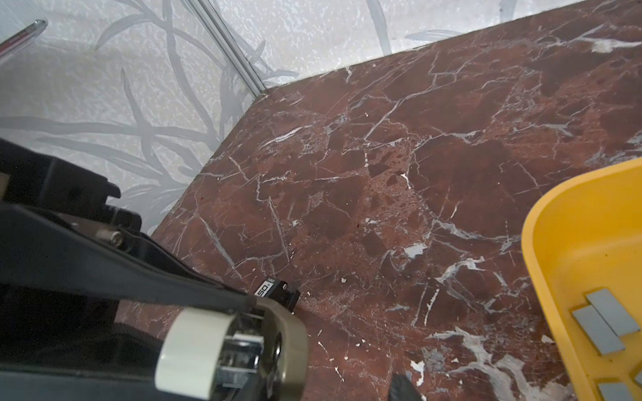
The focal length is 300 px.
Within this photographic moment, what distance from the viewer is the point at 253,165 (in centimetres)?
57.2

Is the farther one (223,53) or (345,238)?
(223,53)

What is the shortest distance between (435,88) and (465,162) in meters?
0.154

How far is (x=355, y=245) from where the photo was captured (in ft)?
1.076

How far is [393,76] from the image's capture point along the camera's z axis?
1.666ft

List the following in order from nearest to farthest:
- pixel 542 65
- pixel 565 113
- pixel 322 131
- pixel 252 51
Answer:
1. pixel 565 113
2. pixel 542 65
3. pixel 322 131
4. pixel 252 51

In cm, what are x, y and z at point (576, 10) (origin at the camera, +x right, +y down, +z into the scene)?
(31.9, -22.1, 38.1)

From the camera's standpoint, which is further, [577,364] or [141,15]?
[141,15]

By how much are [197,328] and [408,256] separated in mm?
236

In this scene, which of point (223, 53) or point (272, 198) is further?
point (223, 53)

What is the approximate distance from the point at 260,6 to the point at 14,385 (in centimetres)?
73.5

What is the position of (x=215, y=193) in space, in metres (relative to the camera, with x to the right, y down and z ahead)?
(-0.206, -0.011, 0.584)

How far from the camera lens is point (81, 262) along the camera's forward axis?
9.2cm

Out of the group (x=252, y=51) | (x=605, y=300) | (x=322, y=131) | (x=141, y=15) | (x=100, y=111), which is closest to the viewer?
(x=605, y=300)

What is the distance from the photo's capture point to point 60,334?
120 millimetres

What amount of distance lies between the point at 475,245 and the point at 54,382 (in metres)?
0.277

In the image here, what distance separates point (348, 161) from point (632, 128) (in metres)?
0.288

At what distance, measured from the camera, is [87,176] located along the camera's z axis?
13.3cm

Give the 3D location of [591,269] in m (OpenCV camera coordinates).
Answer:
(0.189, 0.045, 0.205)

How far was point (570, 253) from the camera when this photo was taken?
0.213 metres

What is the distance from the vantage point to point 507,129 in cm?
32.1

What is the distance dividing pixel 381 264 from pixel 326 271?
2.47 inches

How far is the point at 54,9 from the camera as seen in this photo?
0.548 m
